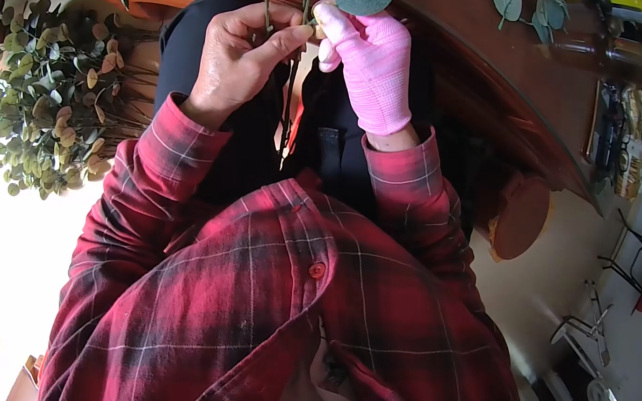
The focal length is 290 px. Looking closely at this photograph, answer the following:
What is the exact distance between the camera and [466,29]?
242 millimetres

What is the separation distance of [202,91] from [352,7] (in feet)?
0.471

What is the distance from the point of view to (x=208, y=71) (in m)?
0.205

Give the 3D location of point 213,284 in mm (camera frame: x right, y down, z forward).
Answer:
(-66, 52, 163)

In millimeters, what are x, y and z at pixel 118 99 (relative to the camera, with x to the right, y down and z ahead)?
(-500, -271, 567)

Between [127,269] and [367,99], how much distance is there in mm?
257

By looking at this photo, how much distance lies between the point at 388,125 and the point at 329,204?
9.3cm

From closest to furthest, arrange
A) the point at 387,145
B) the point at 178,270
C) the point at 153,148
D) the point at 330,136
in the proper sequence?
the point at 178,270
the point at 153,148
the point at 387,145
the point at 330,136

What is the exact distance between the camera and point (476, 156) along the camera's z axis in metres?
0.680

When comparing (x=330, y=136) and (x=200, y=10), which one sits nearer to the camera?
(x=200, y=10)

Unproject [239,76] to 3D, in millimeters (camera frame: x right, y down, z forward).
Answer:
(-61, -99, 205)

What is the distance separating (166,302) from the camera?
154mm

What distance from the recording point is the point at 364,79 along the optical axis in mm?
215

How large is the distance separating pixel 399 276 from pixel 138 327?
0.178 meters

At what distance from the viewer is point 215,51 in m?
0.198

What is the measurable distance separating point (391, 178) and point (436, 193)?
5.6 cm

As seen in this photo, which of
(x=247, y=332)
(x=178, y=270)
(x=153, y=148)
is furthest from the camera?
(x=153, y=148)

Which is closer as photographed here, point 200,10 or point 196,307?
point 196,307

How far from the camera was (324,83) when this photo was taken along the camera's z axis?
30.7cm

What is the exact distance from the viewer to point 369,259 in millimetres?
203

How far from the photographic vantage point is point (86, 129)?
528mm

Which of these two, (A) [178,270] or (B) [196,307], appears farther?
(A) [178,270]

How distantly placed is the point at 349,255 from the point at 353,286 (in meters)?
0.024
